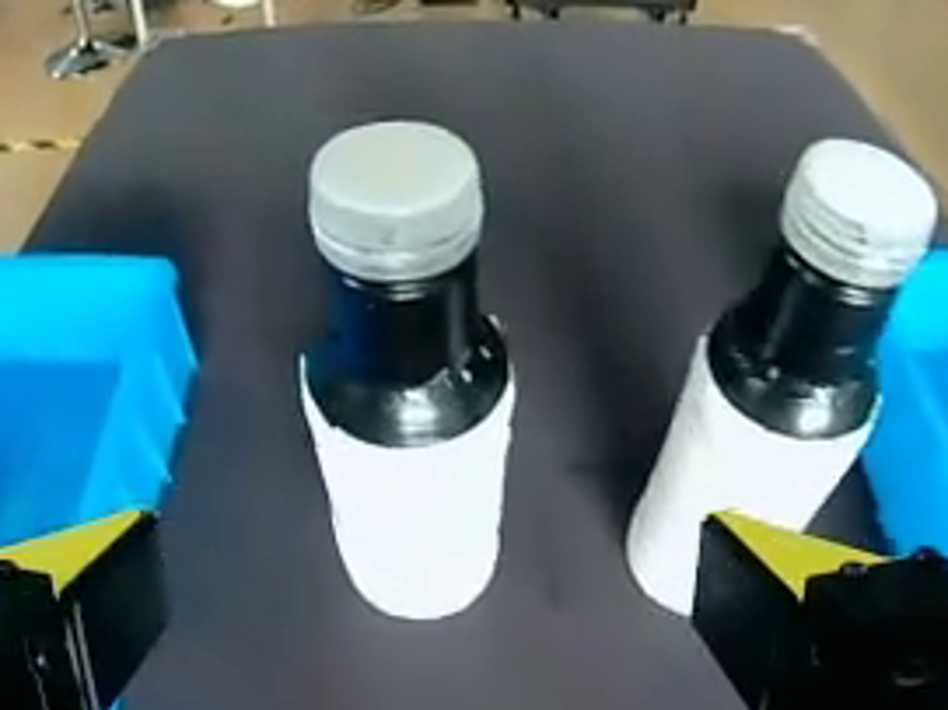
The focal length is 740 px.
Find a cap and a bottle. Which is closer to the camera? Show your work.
Cap: pixel (390, 183), depth: about 16.0 cm
Bottle: pixel (778, 393), depth: about 19.3 cm
Compare the depths: 16.0 < 19.3
Closer: cap
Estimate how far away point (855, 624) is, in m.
0.064
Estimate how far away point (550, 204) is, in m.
0.483
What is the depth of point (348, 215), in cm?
15.8
